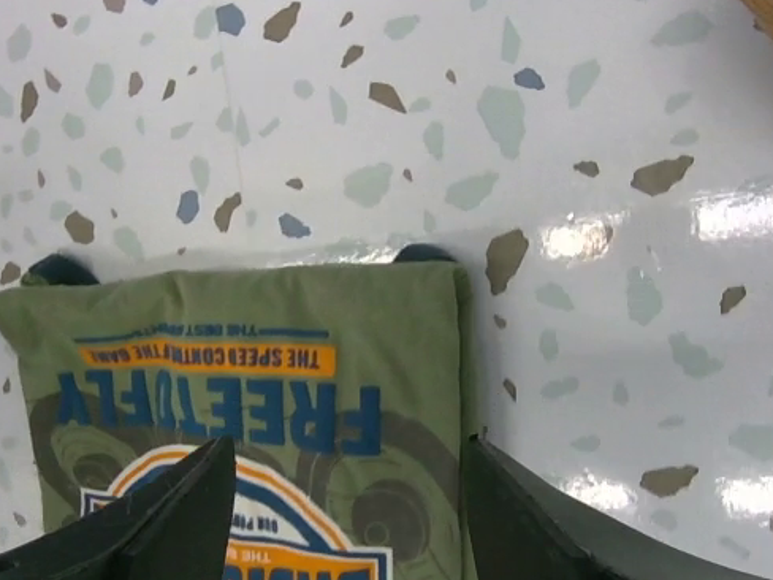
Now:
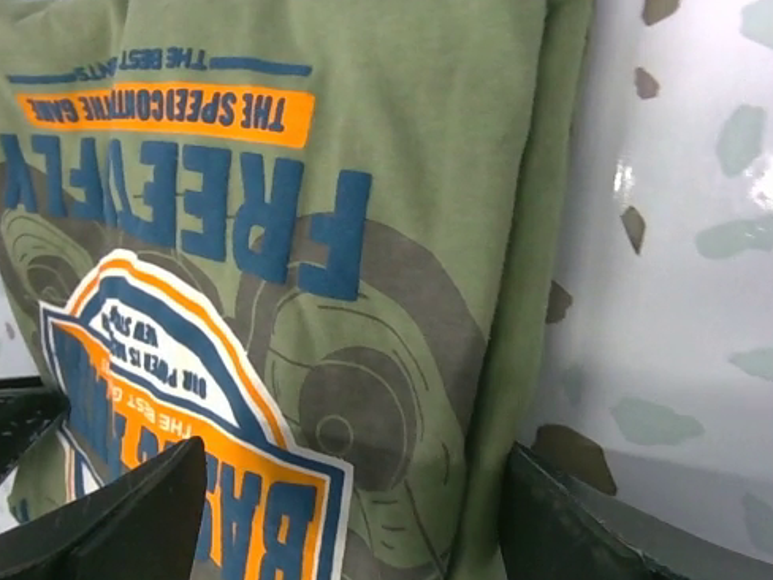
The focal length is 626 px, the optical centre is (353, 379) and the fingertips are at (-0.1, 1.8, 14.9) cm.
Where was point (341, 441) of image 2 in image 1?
[381, 537]
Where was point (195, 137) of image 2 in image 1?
[254, 374]
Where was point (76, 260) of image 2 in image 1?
[120, 454]
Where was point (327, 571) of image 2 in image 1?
out of view
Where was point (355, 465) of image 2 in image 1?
[393, 548]
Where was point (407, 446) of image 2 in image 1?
[425, 529]
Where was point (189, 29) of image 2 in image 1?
[240, 313]
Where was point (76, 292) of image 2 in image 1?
[119, 478]
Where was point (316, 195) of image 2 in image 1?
[345, 401]
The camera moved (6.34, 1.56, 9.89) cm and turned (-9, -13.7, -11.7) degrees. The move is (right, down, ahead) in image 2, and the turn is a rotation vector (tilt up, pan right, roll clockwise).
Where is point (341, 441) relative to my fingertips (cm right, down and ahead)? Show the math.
Same point in image 1: (381, 537)
Lens distortion: small
Corrected for the turn = (381, 537) rotated by (9, 13.7, 11.7) degrees = (508, 457)
Shift in x = 508 − 341 = 167 px
Pixels from centre = 508 − 353 = 155 px
Depth = (focal length × move right − pixels from centre × move ahead) / shift = (626 × 6.34 − 155 × 9.89) / 167 = (3968.84 − 1532.95) / 167 = 2435.89 / 167 = 14.6 cm
Right of the camera = (x − centre x) × depth / focal length = (341 − 353) × 14.6 / 626 = -0.3 cm
Down from the camera = (y − centre y) × depth / focal length = (441 − 379) × 14.6 / 626 = 1.4 cm
From the fingertips = (right, down, depth) − fingertips = (-0.3, 1.4, 14.6) − (-0.1, 1.8, 14.9) = (-0.2, -0.4, -0.3) cm
Between the fingers? yes
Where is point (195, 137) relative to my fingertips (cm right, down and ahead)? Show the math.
Same point in image 1: (254, 374)
Lens distortion: small
Corrected for the turn = (254, 374) rotated by (9, 13.7, 11.7) degrees = (417, 271)
Shift in x = 417 − 195 = 222 px
Pixels from centre = 417 − 353 = 64 px
Depth = (focal length × move right − pixels from centre × move ahead) / shift = (626 × 6.34 − 64 × 9.89) / 222 = (3968.84 − 632.96) / 222 = 3335.88 / 222 = 15.0 cm
Right of the camera = (x − centre x) × depth / focal length = (195 − 353) × 15.0 / 626 = -3.8 cm
Down from the camera = (y − centre y) × depth / focal length = (137 − 379) × 15.0 / 626 = -5.8 cm
From the fingertips = (right, down, depth) − fingertips = (-3.8, -5.8, 15.0) − (-0.1, 1.8, 14.9) = (-3.7, -7.6, 0.1) cm
Between the fingers? no
